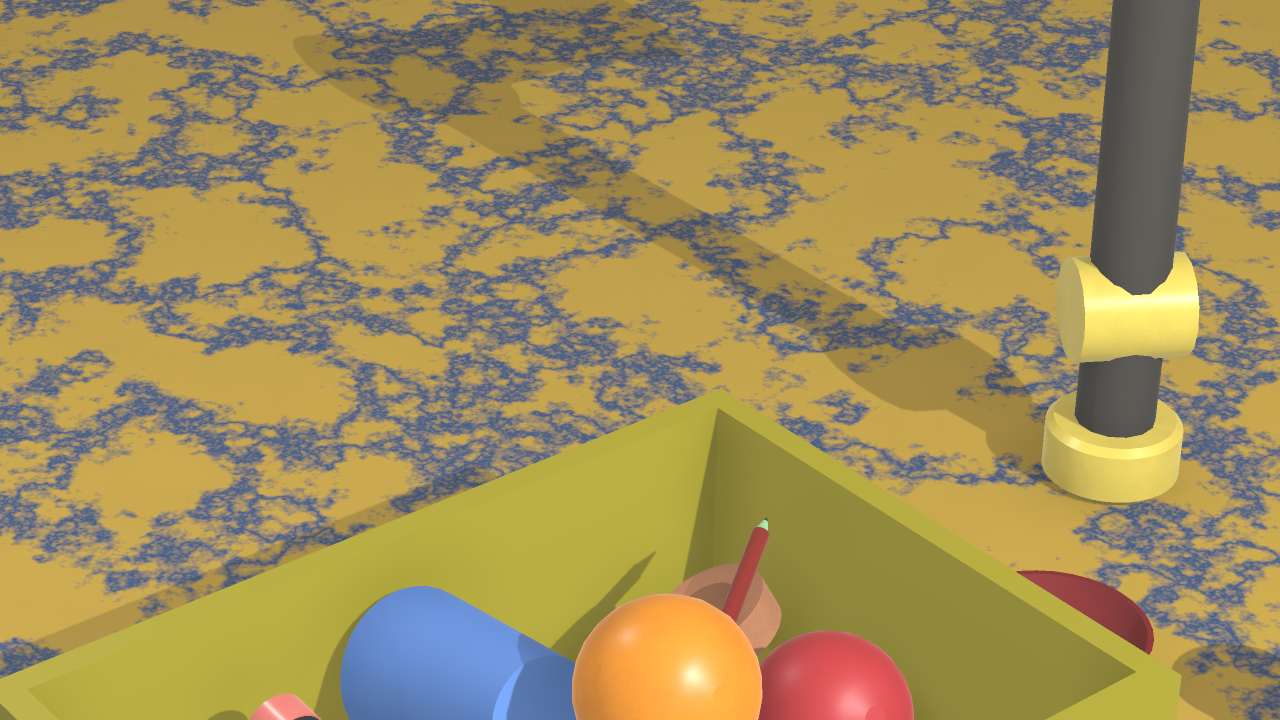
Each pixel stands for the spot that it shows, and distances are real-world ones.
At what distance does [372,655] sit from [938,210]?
68.5cm

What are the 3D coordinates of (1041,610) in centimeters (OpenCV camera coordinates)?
(17.4, 10.9, 129.7)

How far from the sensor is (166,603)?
150.3 centimetres

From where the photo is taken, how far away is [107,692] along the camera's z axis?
126.7 centimetres

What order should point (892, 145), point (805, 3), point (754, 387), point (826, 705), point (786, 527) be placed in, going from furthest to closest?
point (805, 3) → point (892, 145) → point (754, 387) → point (786, 527) → point (826, 705)

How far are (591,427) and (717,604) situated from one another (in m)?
0.291

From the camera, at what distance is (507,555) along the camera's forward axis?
4.560 feet

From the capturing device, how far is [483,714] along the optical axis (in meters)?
1.264

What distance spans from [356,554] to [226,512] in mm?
265

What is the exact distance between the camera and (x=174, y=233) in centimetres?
185.1

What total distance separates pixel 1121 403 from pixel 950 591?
273mm

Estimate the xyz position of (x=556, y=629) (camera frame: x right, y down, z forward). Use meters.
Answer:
(-0.040, 0.129, 1.433)

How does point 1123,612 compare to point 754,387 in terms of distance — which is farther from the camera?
point 754,387

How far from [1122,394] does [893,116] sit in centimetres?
48.1

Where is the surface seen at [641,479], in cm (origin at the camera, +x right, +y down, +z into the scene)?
(0.1, 5.7, 142.8)

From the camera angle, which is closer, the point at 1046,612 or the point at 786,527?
the point at 1046,612

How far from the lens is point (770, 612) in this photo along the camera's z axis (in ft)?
4.442

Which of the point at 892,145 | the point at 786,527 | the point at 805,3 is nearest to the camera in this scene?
the point at 786,527

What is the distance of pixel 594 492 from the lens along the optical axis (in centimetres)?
141.1

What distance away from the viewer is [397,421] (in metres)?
1.659

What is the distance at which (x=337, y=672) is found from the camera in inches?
53.14

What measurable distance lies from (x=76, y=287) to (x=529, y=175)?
1.013 feet

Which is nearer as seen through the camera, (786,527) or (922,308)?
(786,527)
